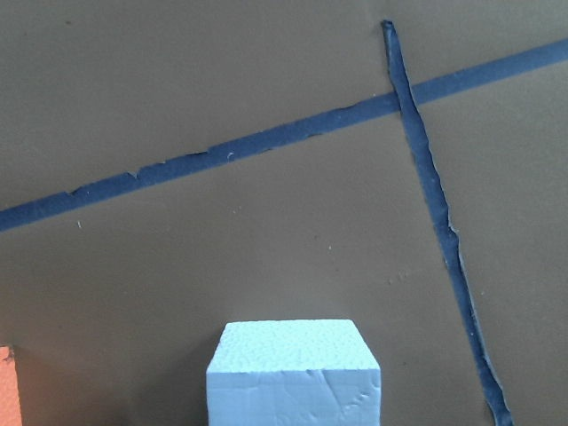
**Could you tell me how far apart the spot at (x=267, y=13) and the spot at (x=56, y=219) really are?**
5.5 in

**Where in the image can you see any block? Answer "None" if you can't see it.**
(x=293, y=373)

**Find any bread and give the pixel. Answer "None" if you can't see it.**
None

